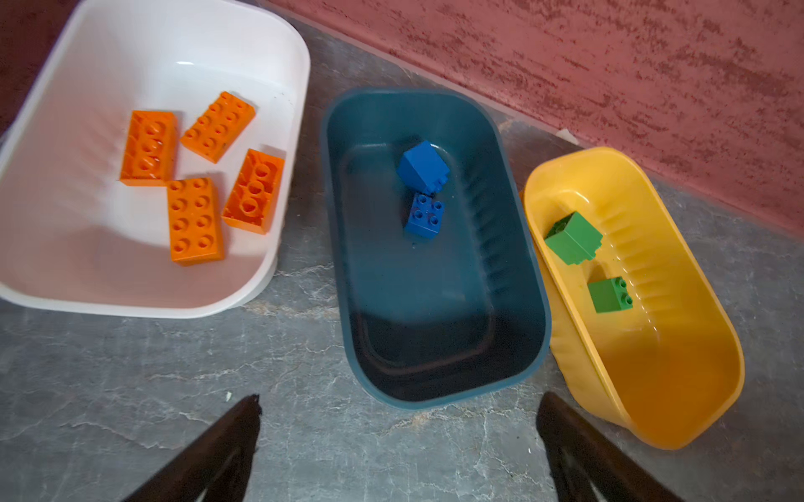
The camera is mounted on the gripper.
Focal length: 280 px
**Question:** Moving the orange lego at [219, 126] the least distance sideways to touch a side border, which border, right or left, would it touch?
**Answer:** left

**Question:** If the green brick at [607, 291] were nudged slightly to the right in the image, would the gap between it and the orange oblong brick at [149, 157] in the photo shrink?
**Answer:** no

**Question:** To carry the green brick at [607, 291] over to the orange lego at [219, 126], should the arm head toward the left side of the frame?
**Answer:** yes

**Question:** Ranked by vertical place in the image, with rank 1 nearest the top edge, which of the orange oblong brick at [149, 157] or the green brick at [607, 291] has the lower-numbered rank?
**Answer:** the orange oblong brick

